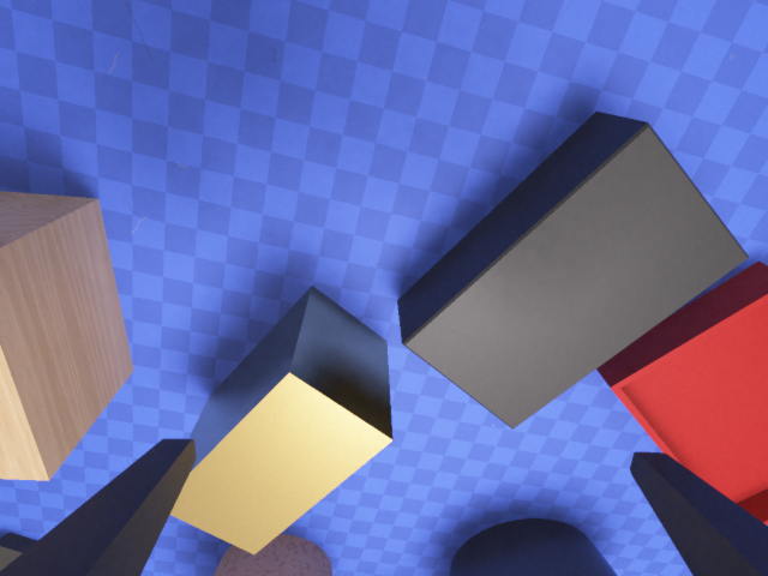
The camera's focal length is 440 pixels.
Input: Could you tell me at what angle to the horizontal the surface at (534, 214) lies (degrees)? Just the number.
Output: 90
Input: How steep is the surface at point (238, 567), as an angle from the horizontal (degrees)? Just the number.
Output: 81
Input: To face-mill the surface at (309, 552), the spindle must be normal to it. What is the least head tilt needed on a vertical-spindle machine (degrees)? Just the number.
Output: 78
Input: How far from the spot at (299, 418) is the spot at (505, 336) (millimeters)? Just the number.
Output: 71
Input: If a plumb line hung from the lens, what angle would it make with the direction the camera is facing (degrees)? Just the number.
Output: 27
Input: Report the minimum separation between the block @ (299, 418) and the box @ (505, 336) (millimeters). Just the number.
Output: 17
